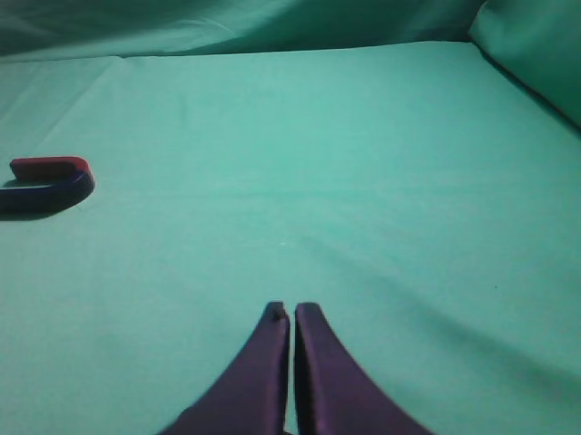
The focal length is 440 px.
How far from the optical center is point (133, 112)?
52.5cm

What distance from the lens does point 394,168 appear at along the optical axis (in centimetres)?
39.1

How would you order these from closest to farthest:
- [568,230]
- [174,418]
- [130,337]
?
[174,418], [130,337], [568,230]

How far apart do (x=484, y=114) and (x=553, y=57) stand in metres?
0.086

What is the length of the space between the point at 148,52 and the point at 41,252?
448mm

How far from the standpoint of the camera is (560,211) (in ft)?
1.080

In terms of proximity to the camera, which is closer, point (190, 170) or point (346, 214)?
point (346, 214)

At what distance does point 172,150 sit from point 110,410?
10.48 inches

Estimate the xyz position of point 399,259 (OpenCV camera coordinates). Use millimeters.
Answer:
(73, 40, 305)

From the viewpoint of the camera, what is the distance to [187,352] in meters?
0.259

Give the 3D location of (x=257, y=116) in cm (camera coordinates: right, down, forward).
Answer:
(-3.9, -9.4, 49.2)

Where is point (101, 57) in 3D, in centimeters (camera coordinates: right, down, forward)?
(-29.7, -22.4, 69.8)

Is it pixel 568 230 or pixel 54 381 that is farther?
pixel 568 230

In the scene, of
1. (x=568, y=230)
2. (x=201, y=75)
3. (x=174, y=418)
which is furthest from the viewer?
(x=201, y=75)

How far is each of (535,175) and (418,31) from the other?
1.173 feet

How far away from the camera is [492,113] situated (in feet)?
1.491

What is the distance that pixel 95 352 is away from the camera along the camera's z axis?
0.264 m

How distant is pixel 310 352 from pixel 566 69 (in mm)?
456

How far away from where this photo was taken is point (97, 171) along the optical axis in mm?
426

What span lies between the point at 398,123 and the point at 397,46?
225 millimetres

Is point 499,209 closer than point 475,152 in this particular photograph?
Yes

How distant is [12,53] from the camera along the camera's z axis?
2.390 ft

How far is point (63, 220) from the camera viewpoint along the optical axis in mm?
368
